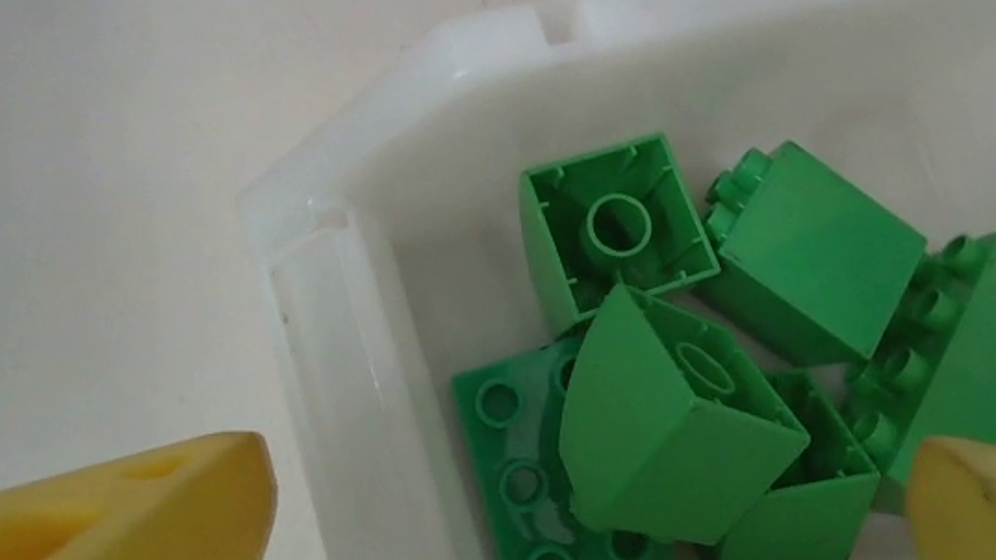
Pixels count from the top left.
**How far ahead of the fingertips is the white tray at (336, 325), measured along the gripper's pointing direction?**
3.2 cm

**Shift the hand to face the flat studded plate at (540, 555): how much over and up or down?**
0.9 cm to the left, then 4.6 cm down

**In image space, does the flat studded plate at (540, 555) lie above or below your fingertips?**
below

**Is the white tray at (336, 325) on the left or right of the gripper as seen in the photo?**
left

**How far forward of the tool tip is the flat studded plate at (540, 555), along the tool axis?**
2.3 cm

